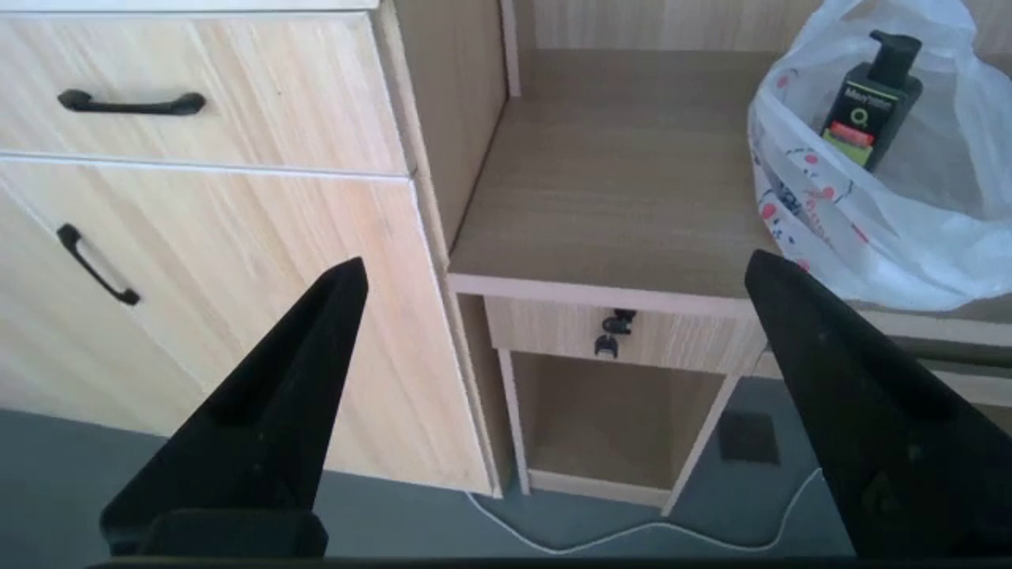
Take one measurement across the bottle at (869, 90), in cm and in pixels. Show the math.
Physical size ≈ 6.2 cm
Edge pixels: (845, 76), (906, 112)
Apparent size = √((906 − 845)² + (112 − 76)²) = 71 px
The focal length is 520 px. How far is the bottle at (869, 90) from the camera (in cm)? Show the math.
Depth = focal length × physical size ÷ apparent size = 520 × 6.2 ÷ 71 = 45.4 cm
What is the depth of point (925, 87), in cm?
49.5
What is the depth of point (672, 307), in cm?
45.9
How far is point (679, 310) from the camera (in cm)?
46.0
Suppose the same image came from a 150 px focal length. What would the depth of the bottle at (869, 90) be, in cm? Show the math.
Depth = focal length × physical size ÷ apparent size = 150 × 6.2 ÷ 71 = 13.1 cm
